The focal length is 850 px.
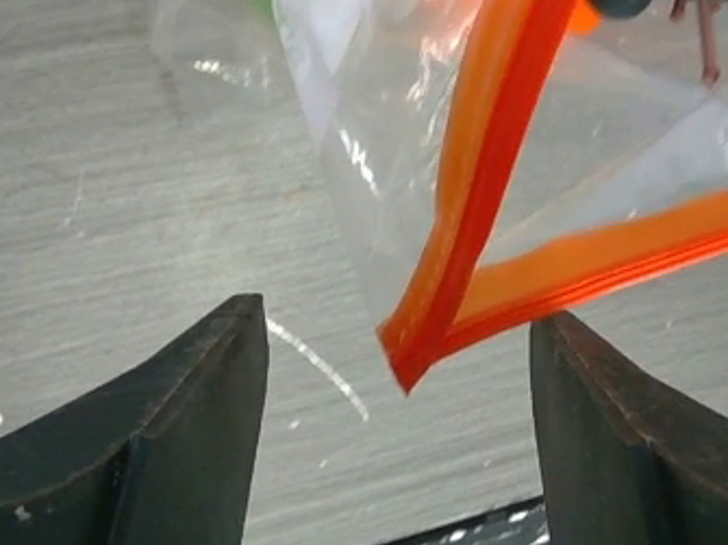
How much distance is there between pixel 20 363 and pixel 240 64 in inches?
5.14

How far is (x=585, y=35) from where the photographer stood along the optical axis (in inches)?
12.98

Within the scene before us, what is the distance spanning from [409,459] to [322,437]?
4.2 centimetres

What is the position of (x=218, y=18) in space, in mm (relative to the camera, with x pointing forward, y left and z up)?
(290, 50, 87)

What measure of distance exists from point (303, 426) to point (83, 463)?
27.2 cm

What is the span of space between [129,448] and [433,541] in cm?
32.4

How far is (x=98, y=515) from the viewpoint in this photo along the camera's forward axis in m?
0.070

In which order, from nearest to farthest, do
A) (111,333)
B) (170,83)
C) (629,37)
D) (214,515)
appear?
(214,515) → (170,83) → (111,333) → (629,37)

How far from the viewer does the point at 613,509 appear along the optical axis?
3.37 inches

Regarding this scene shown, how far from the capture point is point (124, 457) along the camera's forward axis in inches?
3.26

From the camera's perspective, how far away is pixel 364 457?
14.27 inches

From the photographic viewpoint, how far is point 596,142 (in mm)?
348

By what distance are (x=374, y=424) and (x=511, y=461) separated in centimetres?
7.1

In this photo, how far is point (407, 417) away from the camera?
363 millimetres

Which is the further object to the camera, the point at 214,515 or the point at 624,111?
the point at 624,111

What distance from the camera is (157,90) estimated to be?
0.956 feet

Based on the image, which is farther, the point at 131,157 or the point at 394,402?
the point at 394,402

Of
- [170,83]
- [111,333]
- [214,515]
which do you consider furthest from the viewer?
[111,333]

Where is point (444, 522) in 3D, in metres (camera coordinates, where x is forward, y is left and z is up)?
(0.386, -0.036, -0.111)

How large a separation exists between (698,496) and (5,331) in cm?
28.0

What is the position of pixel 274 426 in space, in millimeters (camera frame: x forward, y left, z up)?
(345, 35, -61)

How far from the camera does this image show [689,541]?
0.063 m

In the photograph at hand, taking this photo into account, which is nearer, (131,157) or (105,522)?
(105,522)
